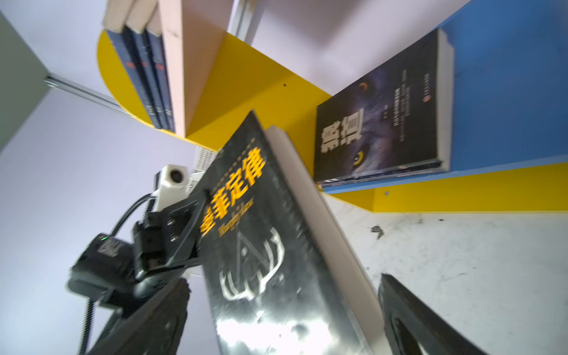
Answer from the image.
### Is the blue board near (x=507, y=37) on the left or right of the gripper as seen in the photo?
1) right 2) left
1)

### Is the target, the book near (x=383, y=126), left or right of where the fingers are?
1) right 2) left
1)

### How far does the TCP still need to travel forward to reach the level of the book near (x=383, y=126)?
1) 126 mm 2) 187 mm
2)

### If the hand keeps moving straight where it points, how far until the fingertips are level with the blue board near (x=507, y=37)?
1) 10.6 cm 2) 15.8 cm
2)

